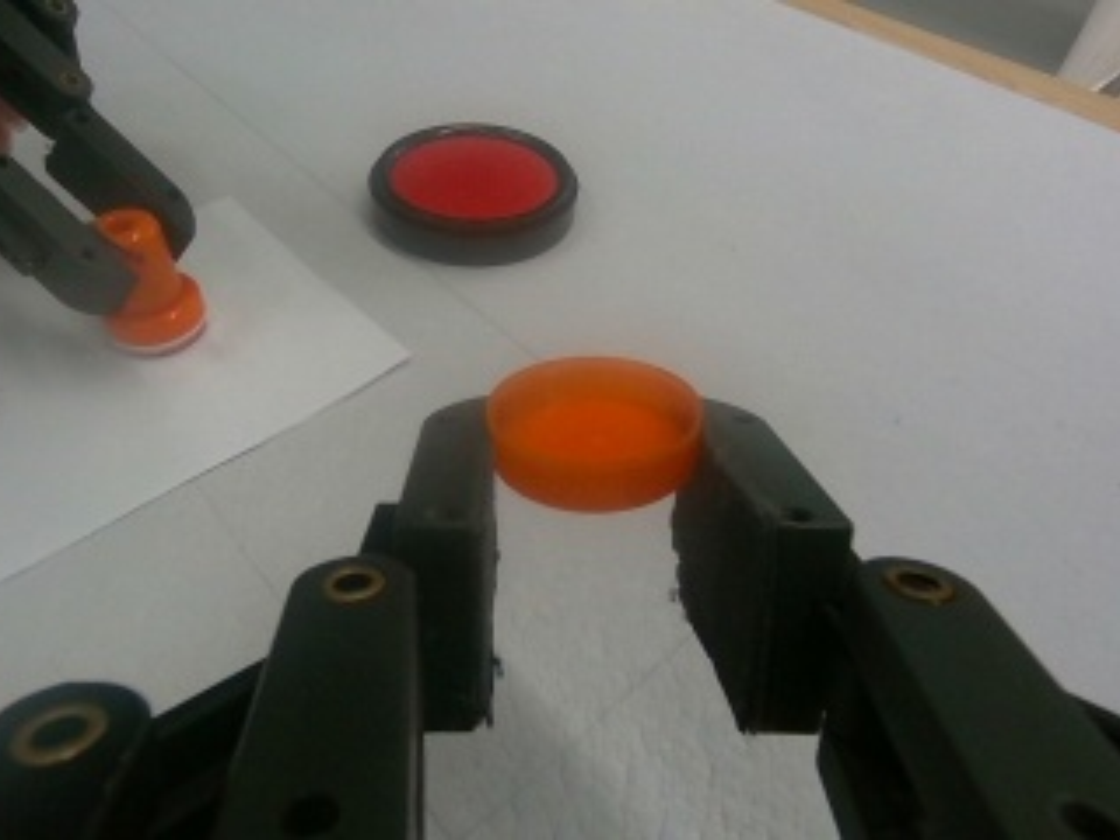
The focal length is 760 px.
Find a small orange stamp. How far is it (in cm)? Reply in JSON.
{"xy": [152, 278], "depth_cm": 19.1}
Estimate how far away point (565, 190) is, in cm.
24.7
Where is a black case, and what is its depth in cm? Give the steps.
Pixel: (474, 190)
Edges: (372, 194), (575, 194)
Span in the image = 575 - 372 = 203 px
True span ~ 6.5 cm
Distance from the camera = focal length * true span / span in the image = 760 * 6.5 / 203 = 24.3 cm
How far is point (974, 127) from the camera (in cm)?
32.3
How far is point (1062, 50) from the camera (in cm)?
131.9
